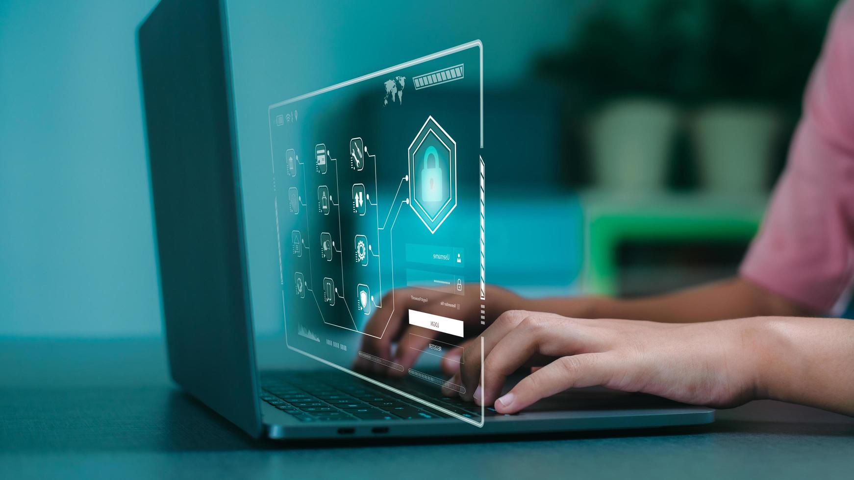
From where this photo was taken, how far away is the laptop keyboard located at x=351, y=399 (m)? About 0.533m
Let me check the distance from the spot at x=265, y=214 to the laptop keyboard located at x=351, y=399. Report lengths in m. About 0.145m
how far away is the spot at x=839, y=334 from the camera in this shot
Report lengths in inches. About 21.2in
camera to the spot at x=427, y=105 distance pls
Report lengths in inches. About 19.5in
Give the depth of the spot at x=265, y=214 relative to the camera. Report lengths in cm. About 62.4cm
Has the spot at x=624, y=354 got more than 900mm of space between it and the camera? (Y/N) N
